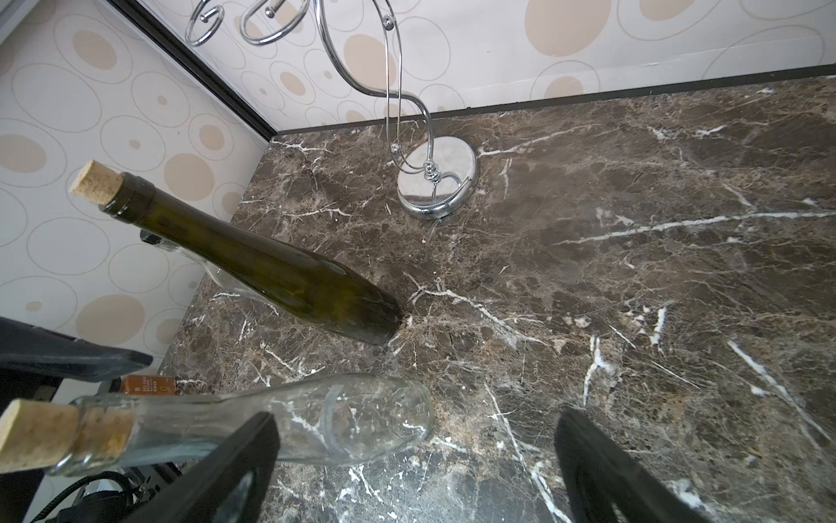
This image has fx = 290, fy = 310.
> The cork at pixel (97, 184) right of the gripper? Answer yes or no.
no
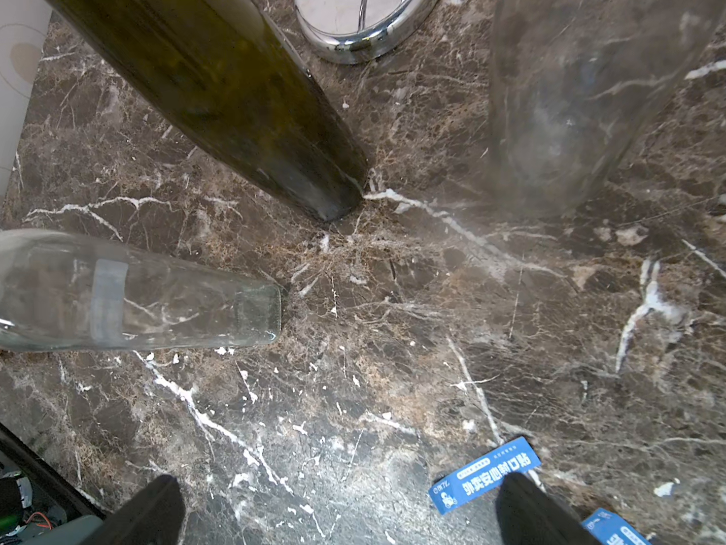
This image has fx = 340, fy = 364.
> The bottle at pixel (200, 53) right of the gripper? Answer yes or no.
no
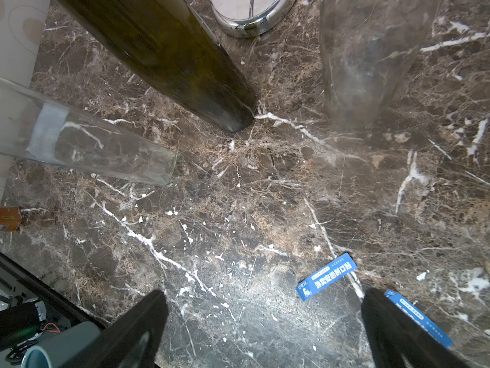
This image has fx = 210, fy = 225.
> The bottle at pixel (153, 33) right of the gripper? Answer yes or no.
no
